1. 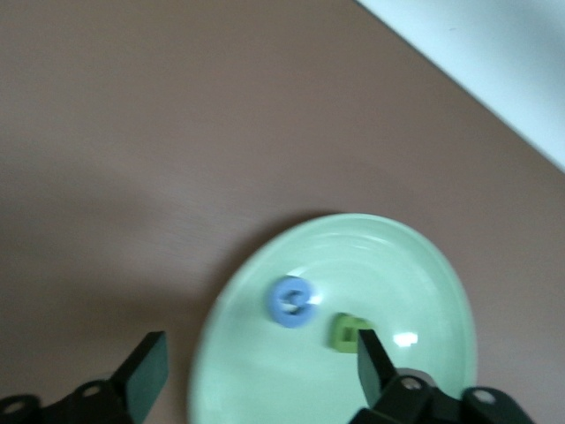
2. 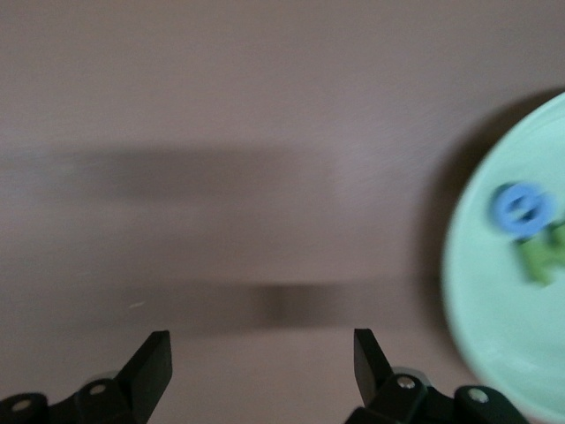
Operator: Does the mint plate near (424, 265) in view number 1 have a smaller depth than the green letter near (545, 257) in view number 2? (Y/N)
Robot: N
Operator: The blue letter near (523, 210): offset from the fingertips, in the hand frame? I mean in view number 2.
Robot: 146 mm right, 58 mm up and 33 mm forward
